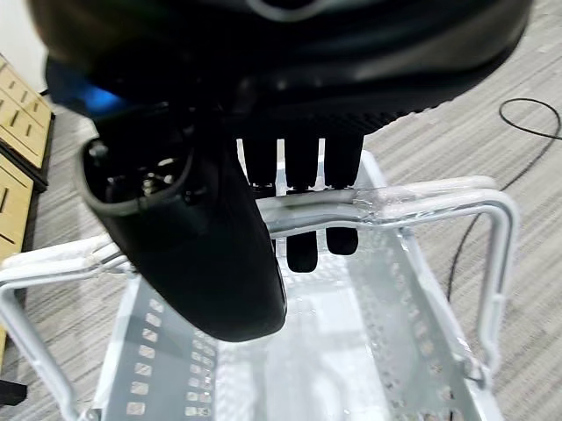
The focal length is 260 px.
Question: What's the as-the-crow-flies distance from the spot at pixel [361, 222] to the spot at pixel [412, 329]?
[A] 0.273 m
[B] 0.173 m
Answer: [B] 0.173 m

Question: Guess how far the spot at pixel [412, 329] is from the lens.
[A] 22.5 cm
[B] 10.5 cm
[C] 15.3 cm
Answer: [A] 22.5 cm

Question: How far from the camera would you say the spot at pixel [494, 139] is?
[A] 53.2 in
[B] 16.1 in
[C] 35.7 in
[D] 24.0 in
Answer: [C] 35.7 in

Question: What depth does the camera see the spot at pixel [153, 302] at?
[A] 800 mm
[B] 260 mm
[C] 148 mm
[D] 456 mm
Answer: [B] 260 mm

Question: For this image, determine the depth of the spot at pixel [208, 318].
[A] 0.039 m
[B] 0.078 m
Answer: [B] 0.078 m

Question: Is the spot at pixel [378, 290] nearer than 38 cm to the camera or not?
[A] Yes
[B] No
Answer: [A] Yes

